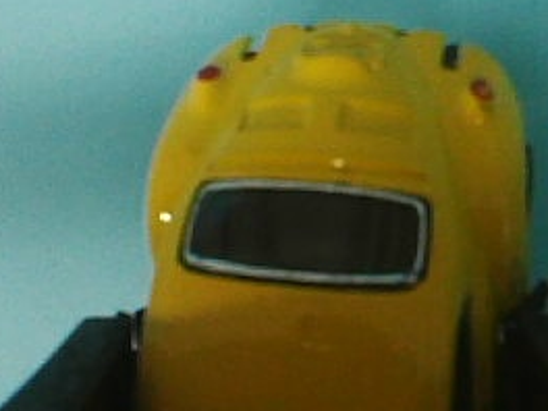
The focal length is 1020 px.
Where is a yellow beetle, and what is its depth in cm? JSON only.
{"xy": [339, 189], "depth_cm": 10.8}
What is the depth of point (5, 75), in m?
0.18
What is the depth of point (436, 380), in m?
0.10
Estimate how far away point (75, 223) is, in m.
0.18
